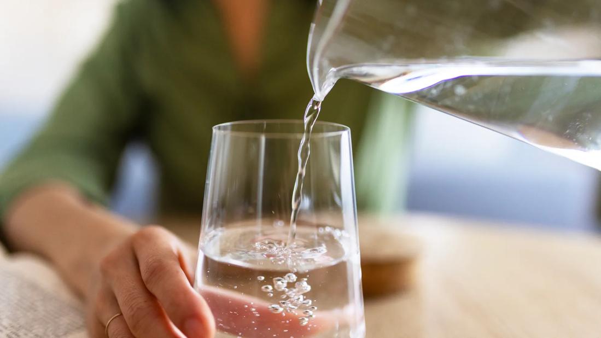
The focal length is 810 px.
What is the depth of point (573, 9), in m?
0.333
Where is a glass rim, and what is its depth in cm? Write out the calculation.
Pixel: (279, 134)
Endpoints: (212, 128), (349, 129)
Size in pixels = sqrt((349 - 212)**2 + (129 - 128)**2) = 137 px
Real size ~ 6.7 cm
Distance from the camera = focal length * real size / size in pixels = 810 * 6.7 / 137 = 39.6 cm
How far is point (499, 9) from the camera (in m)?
0.346
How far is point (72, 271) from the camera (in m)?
0.505
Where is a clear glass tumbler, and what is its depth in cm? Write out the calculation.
Pixel: (261, 230)
Endpoints: (268, 122), (290, 335)
Size in pixels = sqrt((290 - 268)**2 + (335 - 122)**2) = 214 px
Real size ~ 10.2 cm
Distance from the camera = focal length * real size / size in pixels = 810 * 10.2 / 214 = 38.6 cm
